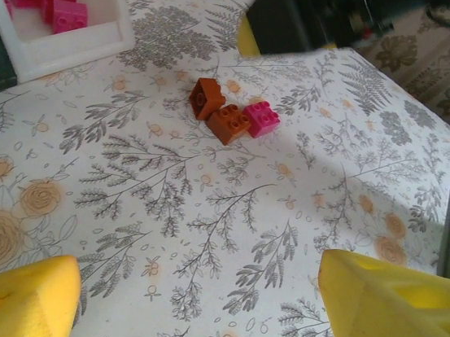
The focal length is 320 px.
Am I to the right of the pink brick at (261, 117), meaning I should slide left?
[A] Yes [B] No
B
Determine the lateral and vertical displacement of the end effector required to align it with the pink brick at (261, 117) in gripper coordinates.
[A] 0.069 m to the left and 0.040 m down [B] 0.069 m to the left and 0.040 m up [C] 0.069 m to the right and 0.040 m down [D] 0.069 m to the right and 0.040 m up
C
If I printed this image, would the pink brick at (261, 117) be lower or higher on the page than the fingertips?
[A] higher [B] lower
A
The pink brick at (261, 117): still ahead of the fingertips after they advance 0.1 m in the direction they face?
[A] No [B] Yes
B
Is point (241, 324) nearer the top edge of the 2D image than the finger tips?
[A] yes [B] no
B
